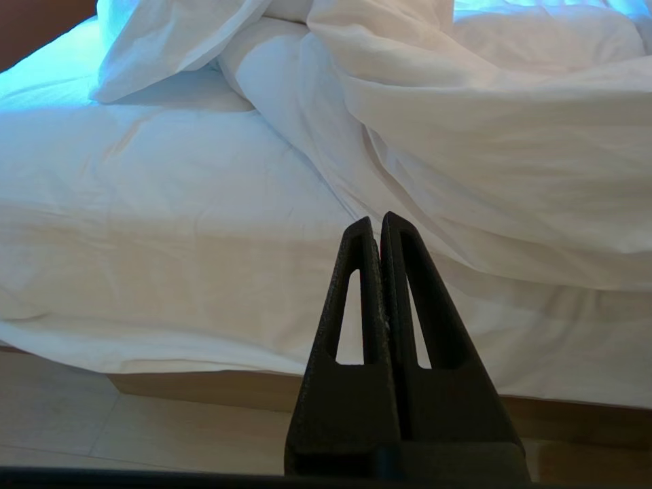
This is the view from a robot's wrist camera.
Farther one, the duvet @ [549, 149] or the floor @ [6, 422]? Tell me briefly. Farther: the floor
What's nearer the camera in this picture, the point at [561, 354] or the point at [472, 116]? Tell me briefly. The point at [472, 116], it seems.
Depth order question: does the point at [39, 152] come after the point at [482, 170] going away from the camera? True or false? true
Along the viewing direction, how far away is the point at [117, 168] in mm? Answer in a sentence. The point at [117, 168] sits about 526 millimetres away.
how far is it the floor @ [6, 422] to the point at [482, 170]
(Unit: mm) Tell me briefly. Approximately 1059 millimetres.
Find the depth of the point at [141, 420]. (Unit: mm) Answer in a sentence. Its depth is about 885 millimetres.
